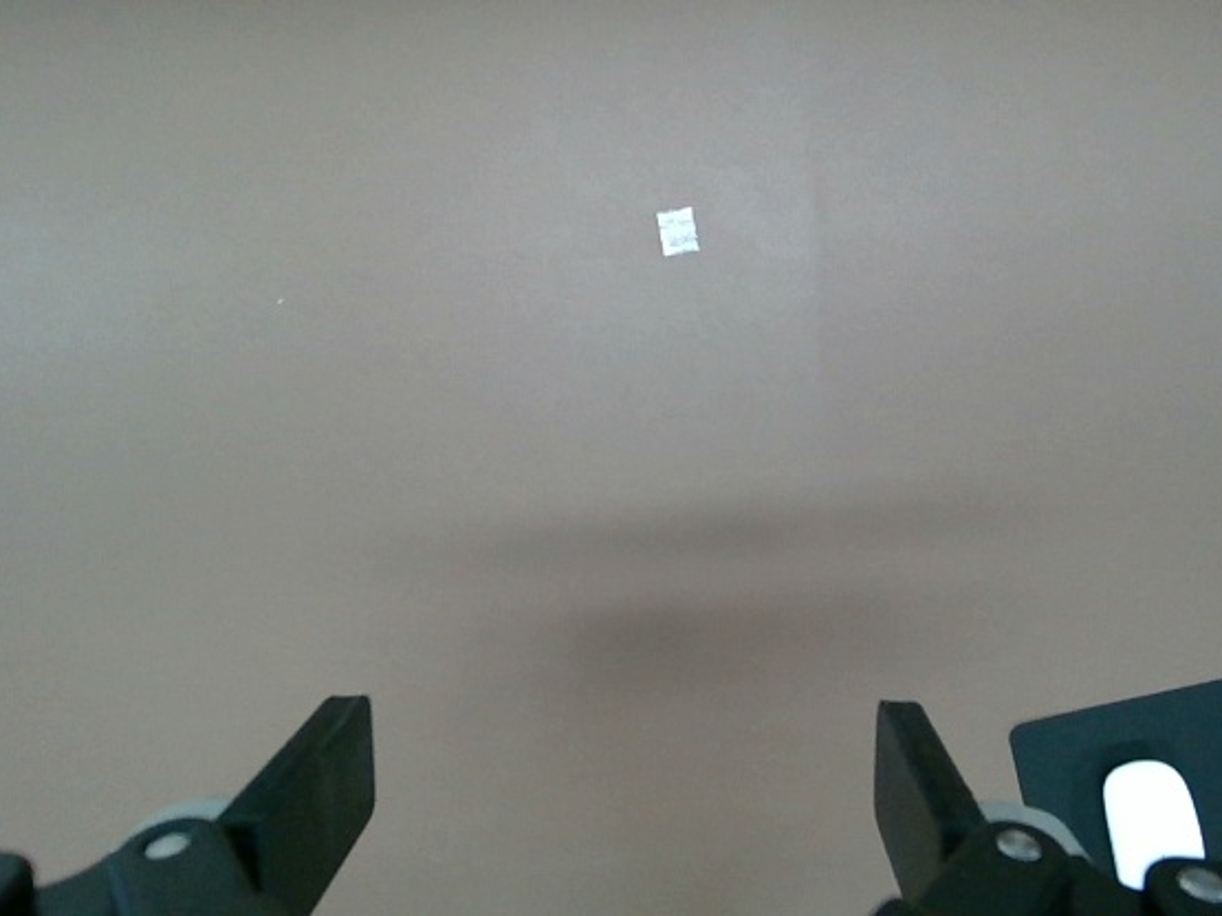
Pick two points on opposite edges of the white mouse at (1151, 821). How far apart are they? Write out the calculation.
True size ≈ 5.8 cm
Endpoints: (1107, 831), (1193, 812)
Size in pixels = sqrt((1193 - 1107)^2 + (831 - 812)^2) = 88 px
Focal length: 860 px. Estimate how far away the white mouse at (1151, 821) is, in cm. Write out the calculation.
Depth = focal length * true size / size in pixels = 860 * 5.8 / 88 = 56.7 cm
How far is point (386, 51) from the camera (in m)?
0.572
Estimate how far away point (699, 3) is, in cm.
56.1
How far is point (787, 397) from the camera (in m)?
0.578
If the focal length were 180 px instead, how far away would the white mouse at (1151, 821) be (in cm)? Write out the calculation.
Depth = focal length * true size / size in pixels = 180 * 5.8 / 88 = 11.9 cm
